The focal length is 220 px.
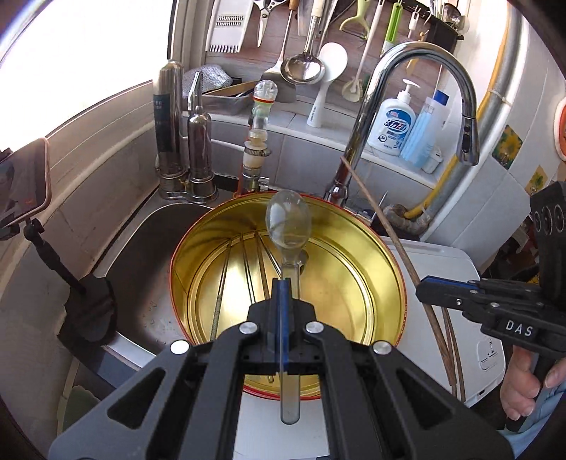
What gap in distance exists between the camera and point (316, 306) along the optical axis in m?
0.285

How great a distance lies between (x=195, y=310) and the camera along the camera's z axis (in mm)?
249

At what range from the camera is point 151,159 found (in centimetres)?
42.1

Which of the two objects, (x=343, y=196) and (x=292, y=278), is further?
(x=343, y=196)

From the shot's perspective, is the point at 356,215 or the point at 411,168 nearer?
the point at 356,215

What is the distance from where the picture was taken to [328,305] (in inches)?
11.39

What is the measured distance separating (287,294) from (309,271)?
226 mm

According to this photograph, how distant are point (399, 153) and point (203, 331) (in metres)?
0.547

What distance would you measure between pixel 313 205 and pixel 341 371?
0.930ft

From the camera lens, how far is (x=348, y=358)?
60 mm

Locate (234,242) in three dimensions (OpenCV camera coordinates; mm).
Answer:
(-72, 17, 336)

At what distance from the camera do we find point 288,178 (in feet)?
1.665

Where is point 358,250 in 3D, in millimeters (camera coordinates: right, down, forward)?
(122, 29, 323)

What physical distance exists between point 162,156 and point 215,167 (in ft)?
0.558

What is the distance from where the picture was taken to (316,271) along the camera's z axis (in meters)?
0.325

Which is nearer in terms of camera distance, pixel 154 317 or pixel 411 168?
pixel 154 317

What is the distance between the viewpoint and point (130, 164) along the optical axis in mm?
357
